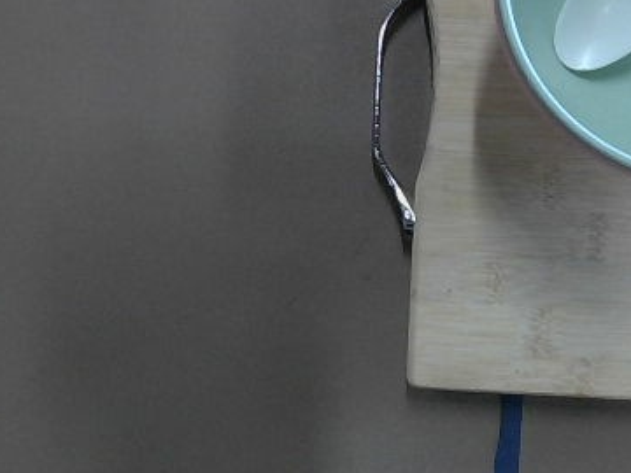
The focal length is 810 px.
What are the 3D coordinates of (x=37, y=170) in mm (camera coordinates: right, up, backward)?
(-114, 28, -348)

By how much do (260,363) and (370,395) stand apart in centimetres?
4.7

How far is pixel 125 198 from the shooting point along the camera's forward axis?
34.4 centimetres

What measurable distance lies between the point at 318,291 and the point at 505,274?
0.08 m

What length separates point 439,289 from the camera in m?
0.32

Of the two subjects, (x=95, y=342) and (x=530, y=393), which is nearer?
(x=530, y=393)

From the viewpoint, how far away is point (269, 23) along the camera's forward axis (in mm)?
336

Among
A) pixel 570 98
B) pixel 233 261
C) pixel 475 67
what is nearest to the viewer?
pixel 570 98

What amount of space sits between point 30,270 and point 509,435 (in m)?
0.21

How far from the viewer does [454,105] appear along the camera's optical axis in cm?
31.7

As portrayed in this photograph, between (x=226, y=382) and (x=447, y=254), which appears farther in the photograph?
(x=226, y=382)

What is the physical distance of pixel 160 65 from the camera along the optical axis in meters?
0.34

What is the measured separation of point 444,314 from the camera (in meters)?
0.32

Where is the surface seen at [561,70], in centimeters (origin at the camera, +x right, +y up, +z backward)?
(8.9, 6.0, -28.5)

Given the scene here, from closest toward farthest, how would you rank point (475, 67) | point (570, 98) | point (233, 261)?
point (570, 98)
point (475, 67)
point (233, 261)

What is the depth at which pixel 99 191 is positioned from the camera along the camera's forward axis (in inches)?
13.61

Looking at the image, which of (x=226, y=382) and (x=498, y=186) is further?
(x=226, y=382)

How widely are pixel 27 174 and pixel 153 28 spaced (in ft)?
0.26

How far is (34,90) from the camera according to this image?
347mm

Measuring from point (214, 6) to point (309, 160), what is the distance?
0.249ft

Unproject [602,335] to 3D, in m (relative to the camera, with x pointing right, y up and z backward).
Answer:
(0.113, -0.039, -0.314)

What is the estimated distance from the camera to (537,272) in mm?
315
